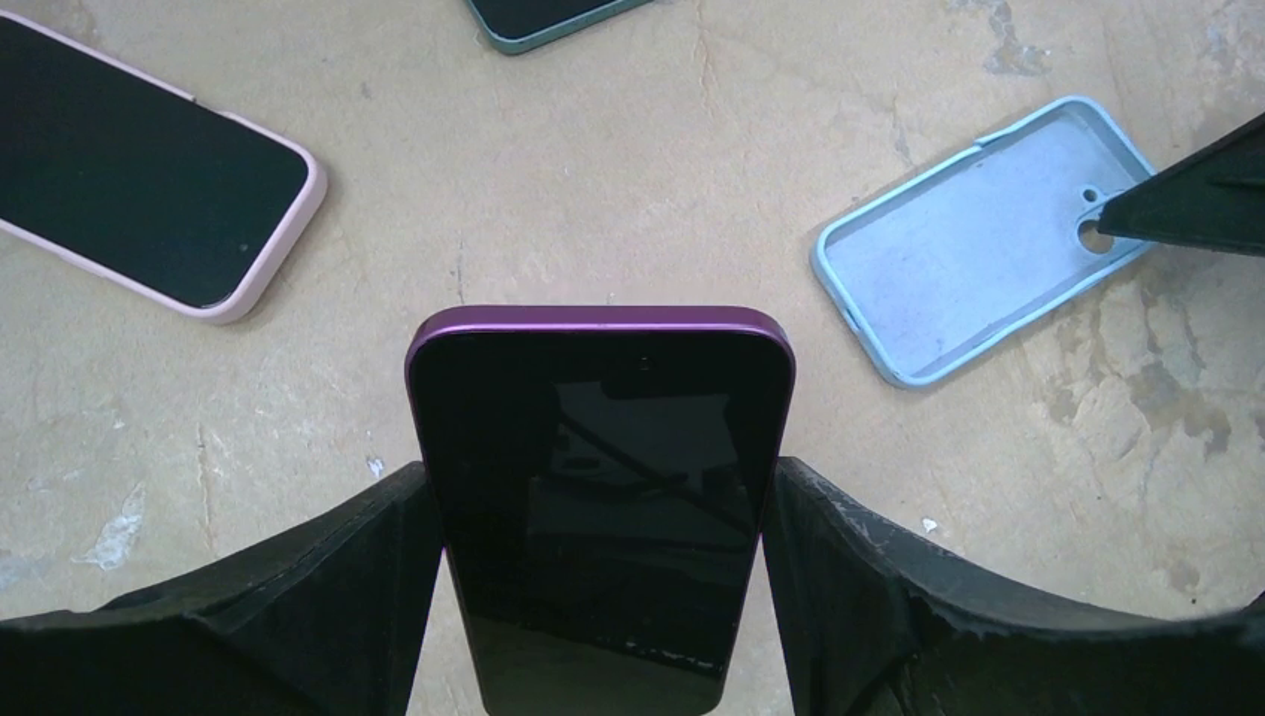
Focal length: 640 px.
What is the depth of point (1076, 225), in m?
0.283
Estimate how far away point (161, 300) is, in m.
0.224
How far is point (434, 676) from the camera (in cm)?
21.7
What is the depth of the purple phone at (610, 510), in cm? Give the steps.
True size ≈ 6.7 cm
Opposite edges: (439, 510), (764, 510)
Size in the image = 764 - 439 = 325 px
Depth = focal length * true size / size in the image = 640 * 6.7 / 325 = 13.2 cm
